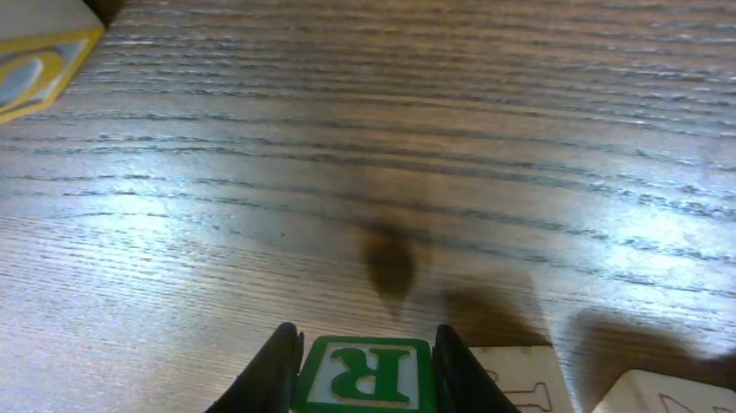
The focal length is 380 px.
Ranking point x=418, y=136 and point x=32, y=371 by depth, the farther comes out as point x=32, y=371.
Looking through the camera, point x=514, y=142 is about three inches away.
Along the camera's viewing axis, point x=359, y=54 is three inches out.
The distance between the camera and point x=390, y=382 comes out to three inches.
From the lens, point x=238, y=79 is about three inches away.
From point x=390, y=382 to point x=238, y=79 it is three inches.
